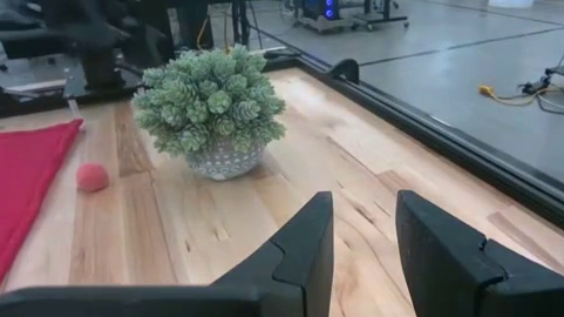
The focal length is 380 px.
To grab the red ball from the side while staying clear of the potted plant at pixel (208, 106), approach from its left or right side, camera's view?
=> left
For a person standing where the camera is and facing the same way, which hand, right or left, is nearer to the red ball?
=> left
Which of the red ball or the potted plant leaves more empty space between itself and the bottom of the image?
=> the potted plant
